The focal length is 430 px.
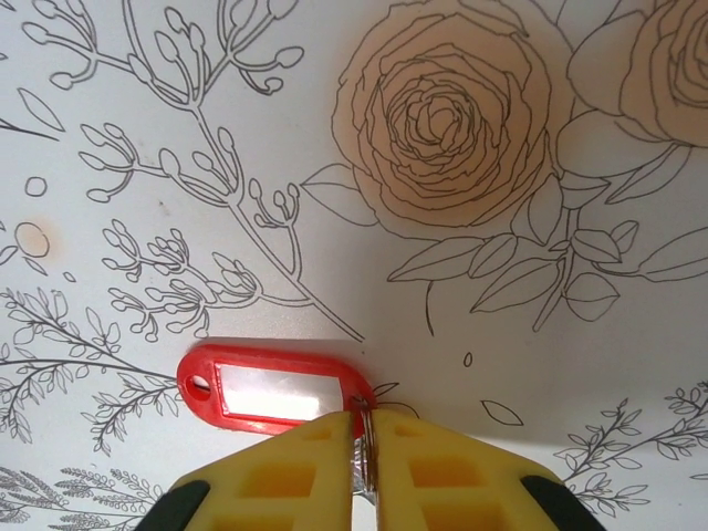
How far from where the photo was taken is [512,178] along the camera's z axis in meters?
0.075

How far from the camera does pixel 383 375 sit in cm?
9.5

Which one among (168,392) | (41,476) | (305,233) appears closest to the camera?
(305,233)

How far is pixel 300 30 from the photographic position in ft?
0.240

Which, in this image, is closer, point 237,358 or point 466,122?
point 466,122

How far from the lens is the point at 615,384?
8.5cm

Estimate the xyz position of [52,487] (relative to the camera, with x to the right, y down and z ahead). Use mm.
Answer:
(-95, 70, 134)

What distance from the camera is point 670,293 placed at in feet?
0.251

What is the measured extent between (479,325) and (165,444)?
0.090 meters

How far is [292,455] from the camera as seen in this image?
0.234ft

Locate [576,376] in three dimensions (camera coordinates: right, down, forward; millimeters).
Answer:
(44, 22, 86)

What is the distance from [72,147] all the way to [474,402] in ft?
0.331

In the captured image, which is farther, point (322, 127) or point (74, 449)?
point (74, 449)

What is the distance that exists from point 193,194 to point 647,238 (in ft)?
0.281

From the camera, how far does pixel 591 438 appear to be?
90mm

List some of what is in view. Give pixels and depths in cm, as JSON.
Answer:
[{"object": "red tag", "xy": [277, 387], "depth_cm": 10.1}]

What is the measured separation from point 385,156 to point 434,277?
0.025m

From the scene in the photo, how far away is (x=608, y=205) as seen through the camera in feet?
0.241
